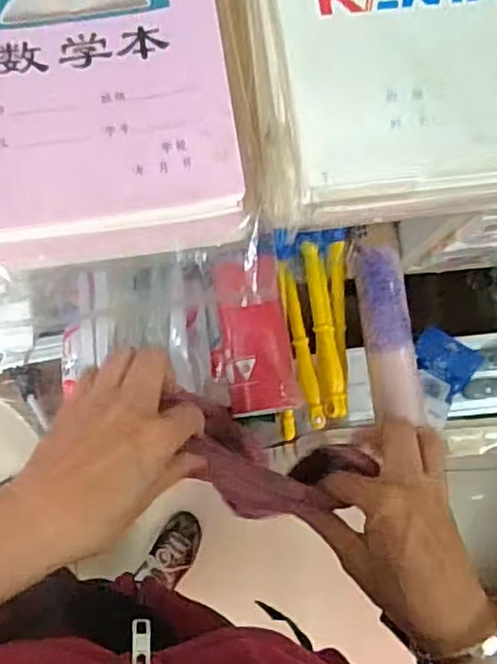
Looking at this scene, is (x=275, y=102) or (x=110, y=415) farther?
(x=275, y=102)

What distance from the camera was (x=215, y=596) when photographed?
1.340 m

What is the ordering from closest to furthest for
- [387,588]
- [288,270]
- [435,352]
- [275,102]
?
1. [387,588]
2. [275,102]
3. [288,270]
4. [435,352]

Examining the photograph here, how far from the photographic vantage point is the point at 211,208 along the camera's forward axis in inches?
16.41

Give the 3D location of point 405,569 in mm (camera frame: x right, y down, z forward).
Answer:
(88, 138, 378)

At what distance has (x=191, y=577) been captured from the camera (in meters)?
1.349

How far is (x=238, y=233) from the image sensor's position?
42.1 centimetres

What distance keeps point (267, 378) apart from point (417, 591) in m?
0.288

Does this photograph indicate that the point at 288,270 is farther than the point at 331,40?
Yes

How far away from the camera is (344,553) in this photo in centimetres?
41.4

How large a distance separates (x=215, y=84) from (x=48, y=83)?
0.351 feet

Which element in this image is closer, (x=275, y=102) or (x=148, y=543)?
(x=275, y=102)

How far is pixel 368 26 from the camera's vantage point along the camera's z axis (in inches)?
16.66

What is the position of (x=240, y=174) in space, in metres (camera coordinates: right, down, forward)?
(-0.008, -0.095, 0.417)

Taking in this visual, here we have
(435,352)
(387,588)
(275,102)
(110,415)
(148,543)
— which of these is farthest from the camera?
(148,543)

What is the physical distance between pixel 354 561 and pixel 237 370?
260mm

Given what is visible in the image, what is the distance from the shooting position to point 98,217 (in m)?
0.404

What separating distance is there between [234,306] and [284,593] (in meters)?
0.911

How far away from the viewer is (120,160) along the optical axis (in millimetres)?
417

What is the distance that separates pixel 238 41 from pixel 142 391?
0.760 ft

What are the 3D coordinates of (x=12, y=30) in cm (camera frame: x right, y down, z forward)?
(-15.5, -19.4, 42.7)

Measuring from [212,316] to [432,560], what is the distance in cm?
35.8

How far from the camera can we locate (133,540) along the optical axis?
1.311 metres
